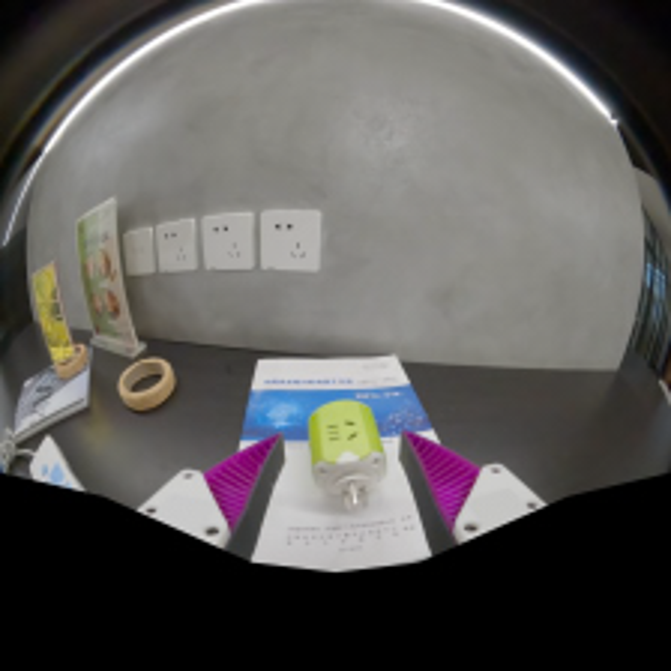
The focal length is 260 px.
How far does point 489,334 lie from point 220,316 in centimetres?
46.2

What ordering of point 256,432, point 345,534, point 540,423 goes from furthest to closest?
point 540,423, point 256,432, point 345,534

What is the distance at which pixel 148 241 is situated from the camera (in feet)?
1.165

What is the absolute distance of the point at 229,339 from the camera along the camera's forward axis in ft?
1.434

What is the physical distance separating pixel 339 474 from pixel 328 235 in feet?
0.974

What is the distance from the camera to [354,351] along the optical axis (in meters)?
0.428

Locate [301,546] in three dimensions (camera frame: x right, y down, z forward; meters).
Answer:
(-0.028, 0.167, 0.153)

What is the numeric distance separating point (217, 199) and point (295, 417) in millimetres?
328

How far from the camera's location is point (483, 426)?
0.295 metres

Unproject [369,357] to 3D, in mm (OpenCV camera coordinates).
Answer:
(56, 38, 428)

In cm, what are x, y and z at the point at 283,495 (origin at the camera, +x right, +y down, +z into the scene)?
(-4.7, 14.2, 19.7)

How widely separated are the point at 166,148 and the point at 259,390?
1.429ft

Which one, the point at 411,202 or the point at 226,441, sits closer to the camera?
the point at 226,441

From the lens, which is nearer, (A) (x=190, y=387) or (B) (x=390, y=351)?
(A) (x=190, y=387)

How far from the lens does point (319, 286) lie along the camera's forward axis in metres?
0.381

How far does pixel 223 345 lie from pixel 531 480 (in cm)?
52.3

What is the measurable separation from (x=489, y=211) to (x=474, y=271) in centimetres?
9.8

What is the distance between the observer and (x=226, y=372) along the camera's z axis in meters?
0.381

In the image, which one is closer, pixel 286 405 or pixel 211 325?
pixel 286 405

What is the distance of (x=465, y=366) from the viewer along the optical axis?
1.383 ft

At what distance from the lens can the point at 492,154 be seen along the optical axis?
263 mm

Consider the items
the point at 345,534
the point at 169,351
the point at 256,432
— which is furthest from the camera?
the point at 169,351

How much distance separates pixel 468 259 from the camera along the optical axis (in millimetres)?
343
